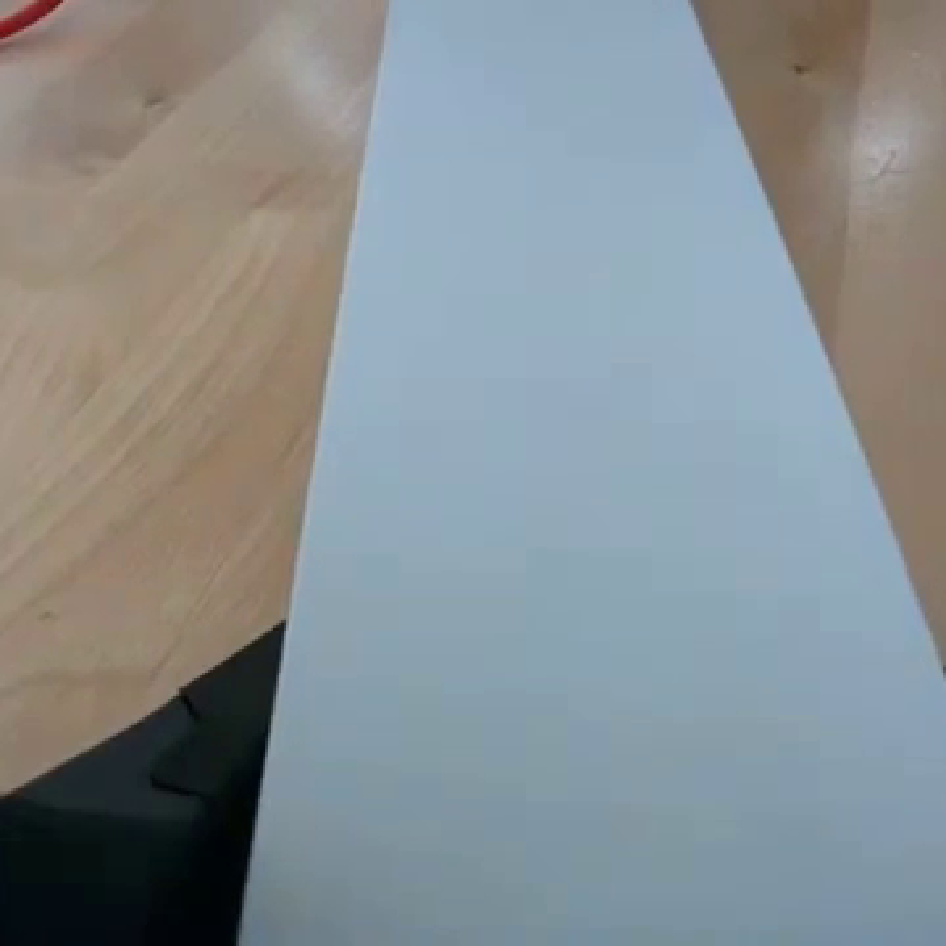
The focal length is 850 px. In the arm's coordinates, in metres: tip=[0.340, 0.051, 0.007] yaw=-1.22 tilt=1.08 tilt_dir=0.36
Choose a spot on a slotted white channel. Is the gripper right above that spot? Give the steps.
Slotted white channel: pixel (621, 744)
Where the gripper would land: (568, 629)
Error right in the picture ≈ 0.002 m
Error up in the picture ≈ -0.030 m
Picture right, in the arm's axes = (cos(yaw), sin(yaw)) = (cos(-1.22), sin(-1.22)) = (0.344, -0.939)
Picture up, in the arm's axes = (-sin(yaw), cos(yaw)) = (0.939, 0.344)
Move = error right * picture right + error up * picture up = 0.002 * (0.344, -0.939) + (-0.030) * (0.939, 0.344) = (-0.027, -0.012) m
New position = tip + move = (0.340, 0.051) + (-0.027, -0.012) = (0.313, 0.039) m
Distance to move = sqrt((-0.027)^2 + (-0.012)^2) = 0.030 m
Lined up (within 0.02 m)? 0.030 >= 0.02, so no
